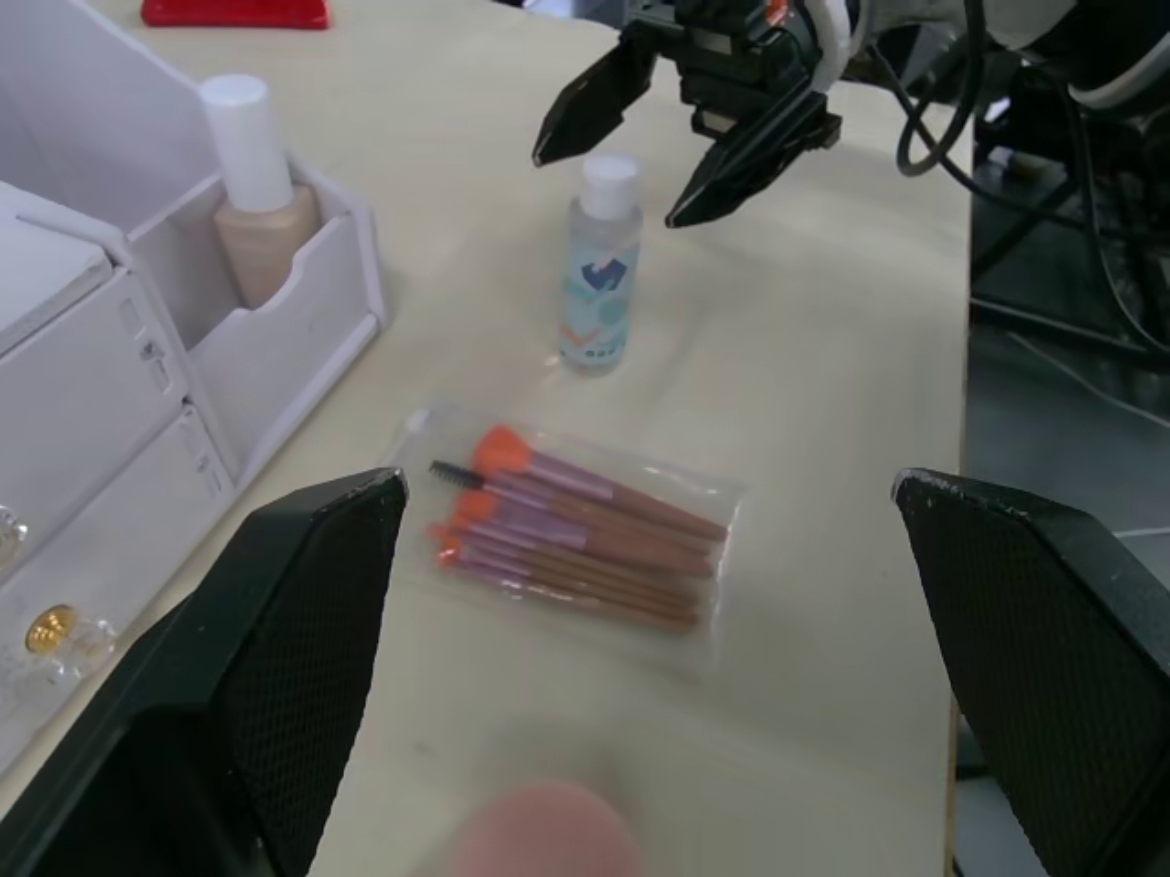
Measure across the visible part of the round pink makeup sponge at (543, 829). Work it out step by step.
Physical size: about 4.7 cm
Edges: (461, 829), (627, 829)
Apparent size = 627 - 461 = 166 px
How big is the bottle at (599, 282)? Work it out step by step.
Physical size: about 10.1 cm
Edges: (591, 374), (612, 154)
Apparent size = sqrt((612 - 591)^2 + (374 - 154)^2) = 221 px
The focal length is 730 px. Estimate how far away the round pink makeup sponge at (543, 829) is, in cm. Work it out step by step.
Distance = focal length * physical size / apparent size = 730 * 4.7 / 166 = 20.7 cm
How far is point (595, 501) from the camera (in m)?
0.29
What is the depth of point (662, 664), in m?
0.25
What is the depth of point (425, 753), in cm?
22.7
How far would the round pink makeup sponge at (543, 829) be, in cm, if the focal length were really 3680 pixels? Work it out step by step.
Distance = focal length * physical size / apparent size = 3680 * 4.7 / 166 = 104.2 cm
